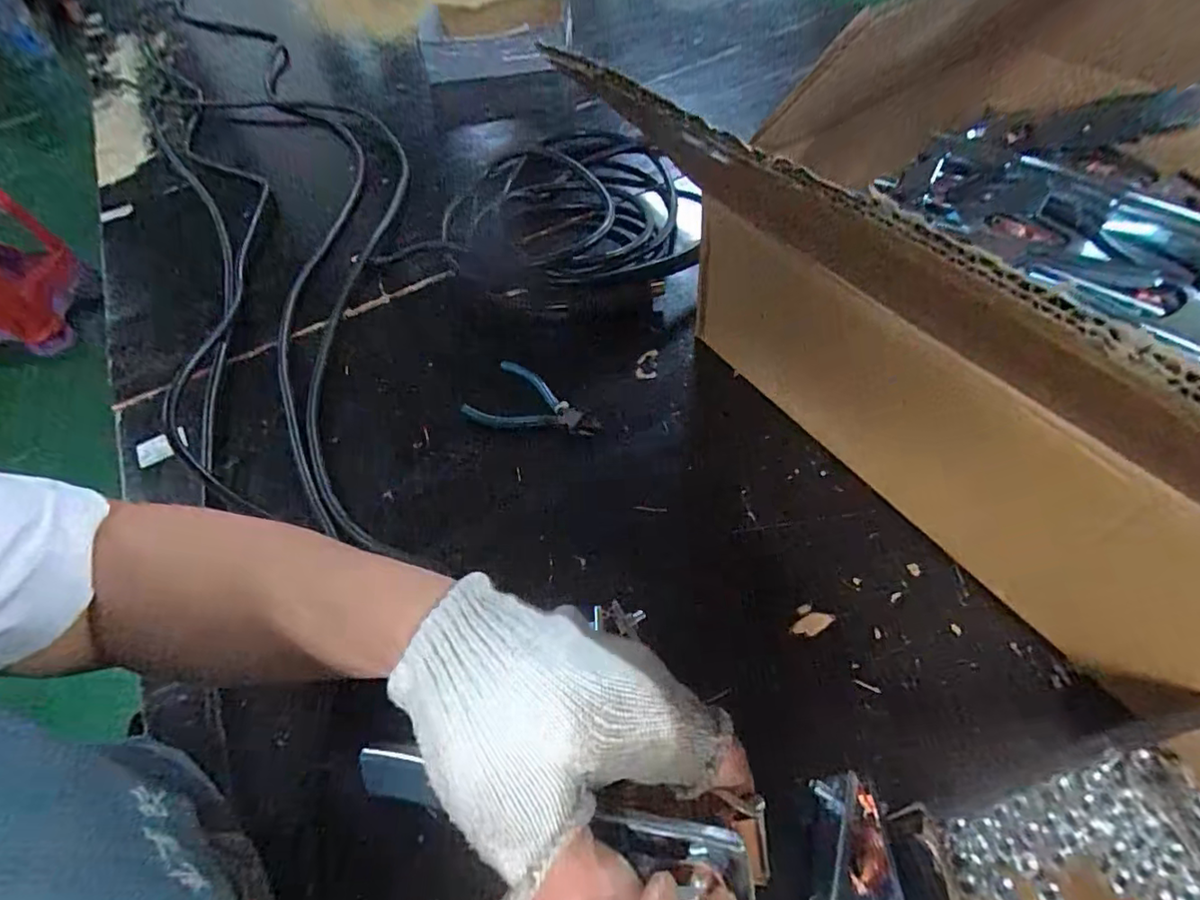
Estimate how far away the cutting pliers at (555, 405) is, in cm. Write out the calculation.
Edge pixels: (463, 415), (600, 423)
True size across the view ≈ 12.2 cm
Size in the image = sqrt((600 - 463)^2 + (423 - 415)^2) = 137 px
Focal length ≈ 570 px
Distance = focal length * true size / size in the image = 570 * 12.2 / 137 = 50.8 cm
